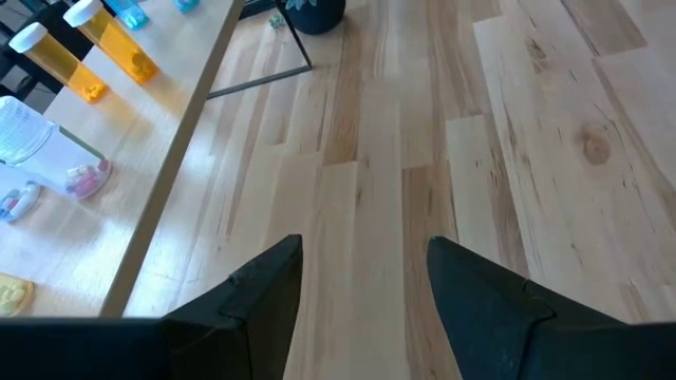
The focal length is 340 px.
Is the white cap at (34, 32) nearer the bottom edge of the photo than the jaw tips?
No.

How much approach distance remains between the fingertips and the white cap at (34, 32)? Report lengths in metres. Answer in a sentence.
In the pointing direction, the distance still to close between the jaws and the white cap at (34, 32) is 0.183 metres.

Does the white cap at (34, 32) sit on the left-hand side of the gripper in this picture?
yes

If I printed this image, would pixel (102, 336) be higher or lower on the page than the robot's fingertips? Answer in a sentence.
In the image, pixel (102, 336) appears lower than the robot's fingertips.

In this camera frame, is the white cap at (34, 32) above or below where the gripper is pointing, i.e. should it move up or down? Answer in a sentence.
The gripper, to aim squarely at the white cap at (34, 32), must move in the image up.

